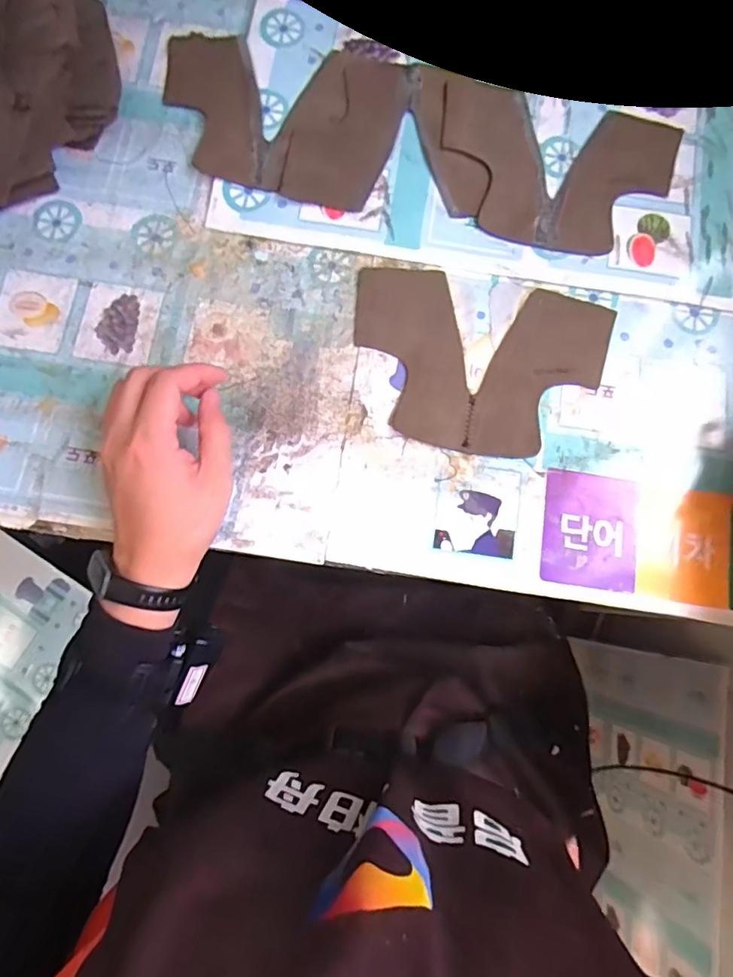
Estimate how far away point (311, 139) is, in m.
0.463
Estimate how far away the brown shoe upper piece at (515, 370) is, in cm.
42.8
